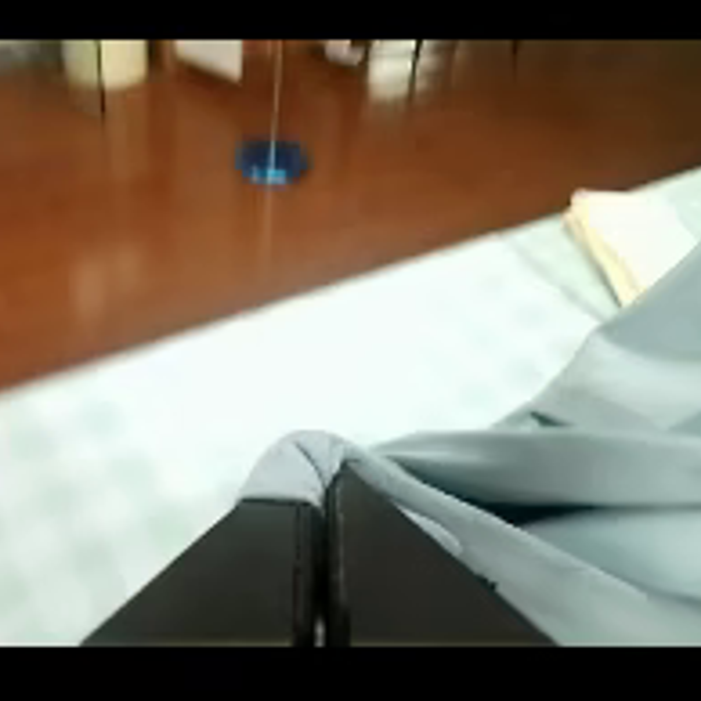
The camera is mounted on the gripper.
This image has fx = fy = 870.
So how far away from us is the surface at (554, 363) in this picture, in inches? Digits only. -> 41.7
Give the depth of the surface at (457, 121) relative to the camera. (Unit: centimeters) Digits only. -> 144.7
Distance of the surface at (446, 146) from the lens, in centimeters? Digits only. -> 138.2
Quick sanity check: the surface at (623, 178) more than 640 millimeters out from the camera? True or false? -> True
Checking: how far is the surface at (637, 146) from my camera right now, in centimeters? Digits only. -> 146.0
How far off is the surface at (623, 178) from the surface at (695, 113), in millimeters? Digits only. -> 309
